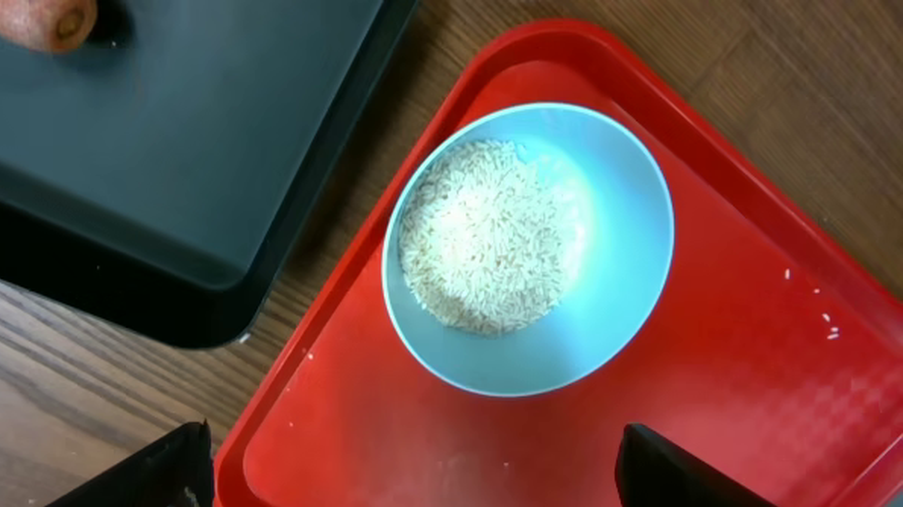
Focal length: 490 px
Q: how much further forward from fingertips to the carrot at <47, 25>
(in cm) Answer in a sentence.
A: Measured along the approach axis, the fingertips are short of the carrot at <47, 25> by 9.8 cm.
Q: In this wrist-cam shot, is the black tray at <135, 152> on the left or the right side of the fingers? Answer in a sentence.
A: To line up with the black tray at <135, 152>, the gripper must shift left.
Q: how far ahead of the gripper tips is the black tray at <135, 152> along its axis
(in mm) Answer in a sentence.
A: The approach-axis offset between the TCP and the black tray at <135, 152> is 130 mm.
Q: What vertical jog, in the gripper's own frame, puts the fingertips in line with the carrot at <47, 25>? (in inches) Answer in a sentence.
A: The up/down move of the end effector in its own frame that lines it up with the carrot at <47, 25> is 3.0 in up.
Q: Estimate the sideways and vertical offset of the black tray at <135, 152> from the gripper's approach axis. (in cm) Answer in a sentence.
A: The sideways and vertical offset from the gripper's axis to the black tray at <135, 152> is 11.4 cm left and 2.9 cm up.
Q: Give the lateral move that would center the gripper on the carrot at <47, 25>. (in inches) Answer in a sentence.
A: Relative to the jaws, the side-to-side position of the carrot at <47, 25> is 4.5 in left.
